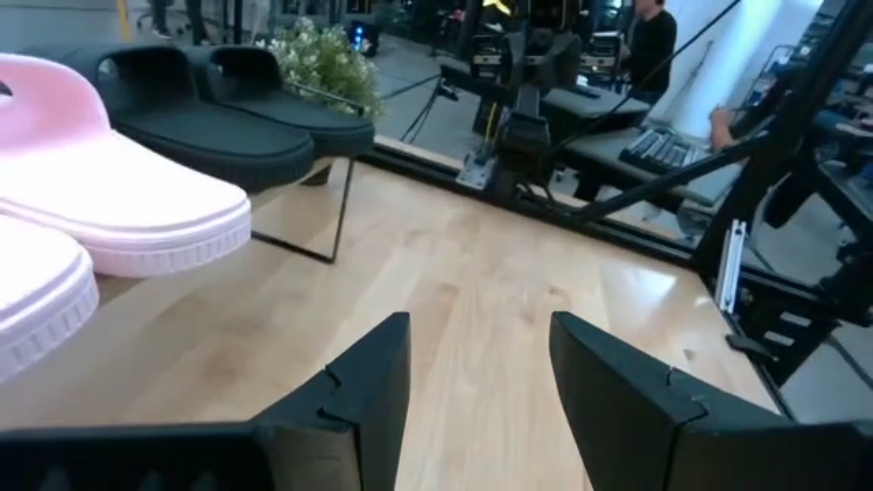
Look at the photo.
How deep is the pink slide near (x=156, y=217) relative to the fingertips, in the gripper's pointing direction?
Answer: Still 9 centimetres.
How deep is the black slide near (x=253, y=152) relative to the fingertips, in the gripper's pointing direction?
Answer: Still 20 centimetres.
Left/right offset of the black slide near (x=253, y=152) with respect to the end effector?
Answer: Close to 13 centimetres to the left.
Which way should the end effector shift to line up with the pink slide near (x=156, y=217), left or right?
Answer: From what I can see, left.
